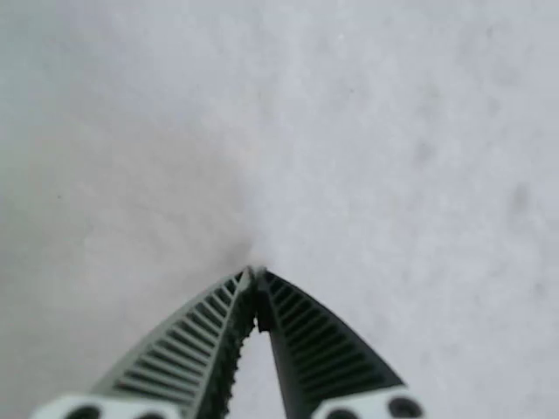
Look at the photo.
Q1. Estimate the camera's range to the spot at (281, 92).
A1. 11.8 centimetres.

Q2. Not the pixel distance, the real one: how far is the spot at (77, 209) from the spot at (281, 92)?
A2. 7.8 centimetres.

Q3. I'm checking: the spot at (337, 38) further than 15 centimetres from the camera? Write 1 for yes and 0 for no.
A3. 0

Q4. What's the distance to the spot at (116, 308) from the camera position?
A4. 14.0 centimetres.

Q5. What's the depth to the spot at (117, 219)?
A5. 13.2 centimetres.

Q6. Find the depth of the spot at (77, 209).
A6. 13.2 centimetres.

